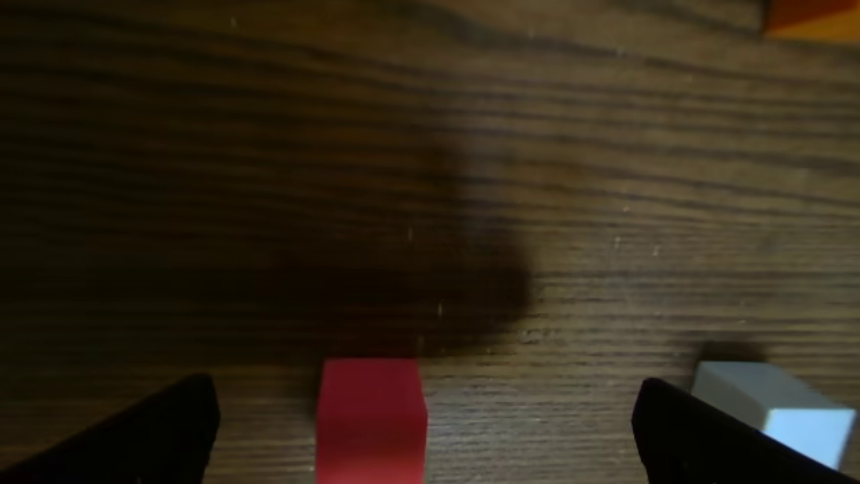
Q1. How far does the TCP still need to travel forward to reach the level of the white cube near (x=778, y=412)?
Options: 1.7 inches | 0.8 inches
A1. 0.8 inches

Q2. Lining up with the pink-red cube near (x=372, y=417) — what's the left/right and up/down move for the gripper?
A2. left: 0.4 inches, down: 0.2 inches

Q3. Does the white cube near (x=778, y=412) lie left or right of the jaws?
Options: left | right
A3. right

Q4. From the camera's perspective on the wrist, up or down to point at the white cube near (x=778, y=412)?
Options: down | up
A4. down

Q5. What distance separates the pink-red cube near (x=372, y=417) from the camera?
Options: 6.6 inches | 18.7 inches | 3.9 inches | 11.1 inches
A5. 3.9 inches

